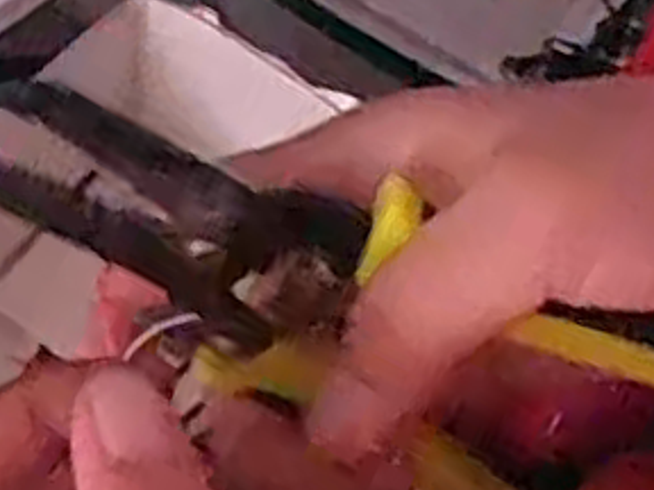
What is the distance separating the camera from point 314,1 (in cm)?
86.4

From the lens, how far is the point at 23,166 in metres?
0.237

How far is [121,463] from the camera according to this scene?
0.682 ft

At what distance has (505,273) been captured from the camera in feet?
0.771

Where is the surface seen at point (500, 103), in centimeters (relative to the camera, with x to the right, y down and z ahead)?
(3.2, -2.6, 25.0)

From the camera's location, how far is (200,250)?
246 mm

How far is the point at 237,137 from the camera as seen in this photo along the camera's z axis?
0.404 meters

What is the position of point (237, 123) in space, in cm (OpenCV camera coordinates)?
(-2.7, -3.6, 40.3)

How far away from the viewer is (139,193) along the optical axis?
0.793ft

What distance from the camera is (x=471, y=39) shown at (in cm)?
113.4

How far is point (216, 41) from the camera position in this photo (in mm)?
400

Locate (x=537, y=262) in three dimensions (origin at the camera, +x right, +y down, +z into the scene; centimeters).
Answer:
(3.6, 0.3, 23.5)

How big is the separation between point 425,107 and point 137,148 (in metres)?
0.054
